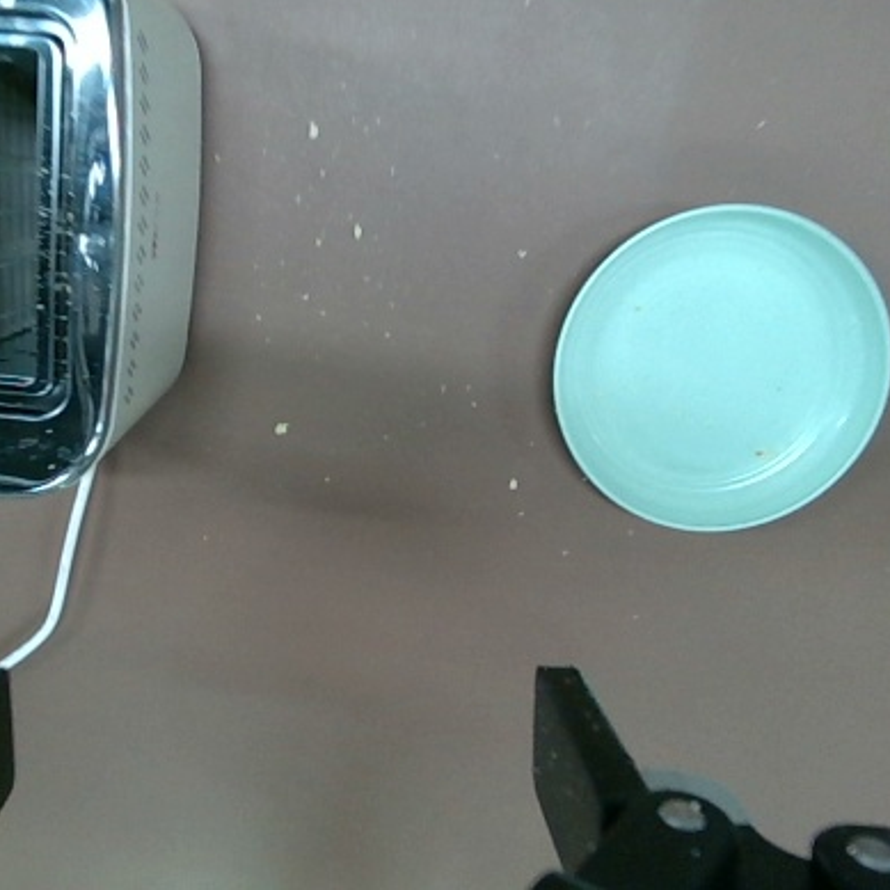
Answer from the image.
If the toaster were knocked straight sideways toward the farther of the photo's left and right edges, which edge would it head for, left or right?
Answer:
Right
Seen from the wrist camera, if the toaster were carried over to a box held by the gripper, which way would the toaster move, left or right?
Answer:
Right
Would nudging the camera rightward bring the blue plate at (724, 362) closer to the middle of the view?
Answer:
Yes
